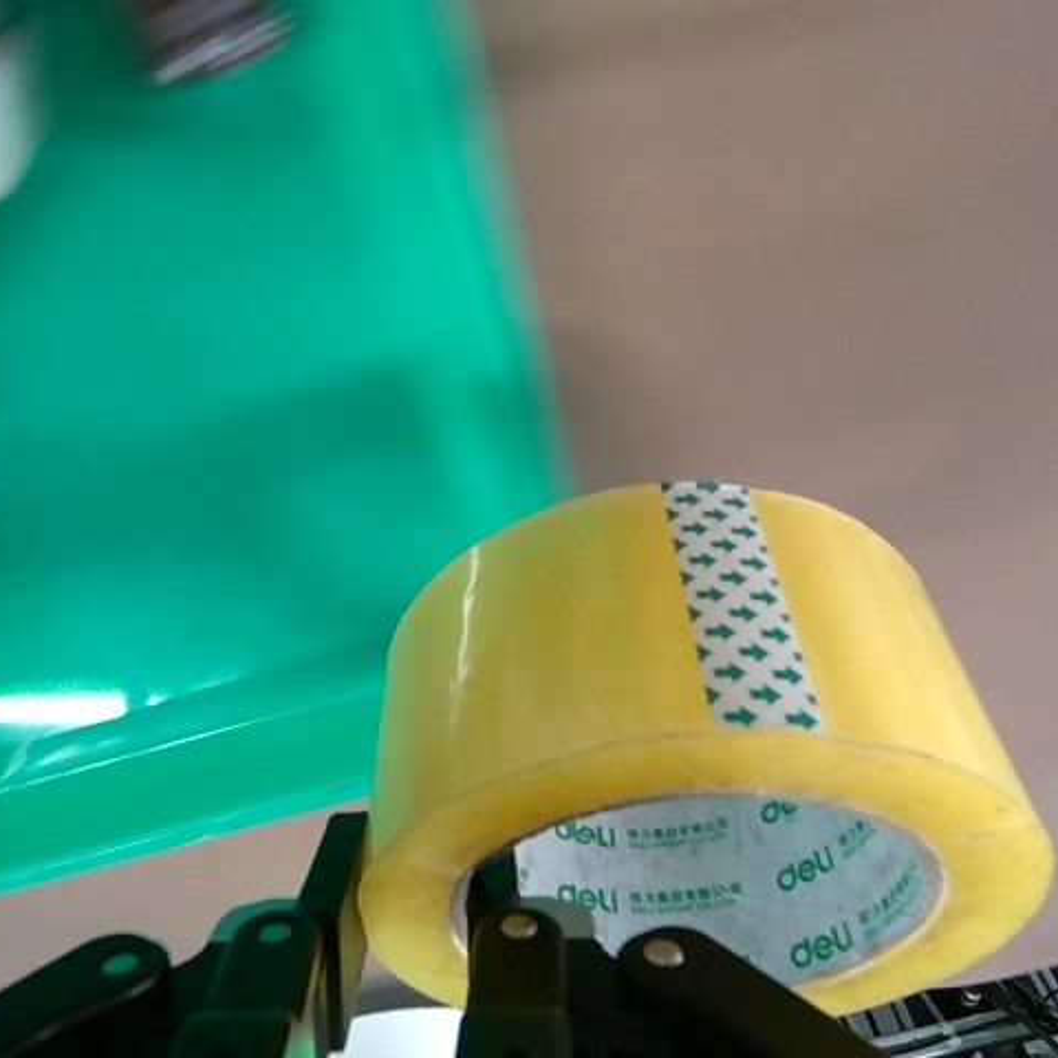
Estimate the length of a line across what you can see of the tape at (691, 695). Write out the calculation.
Actual size ≈ 9.1 cm
Edge pixels: (381, 739), (1003, 753)
Size in the image = √((1003 − 381)² + (753 − 739)²) = 622 px
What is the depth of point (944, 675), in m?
0.123
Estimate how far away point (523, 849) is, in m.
0.178
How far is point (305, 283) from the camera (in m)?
0.193
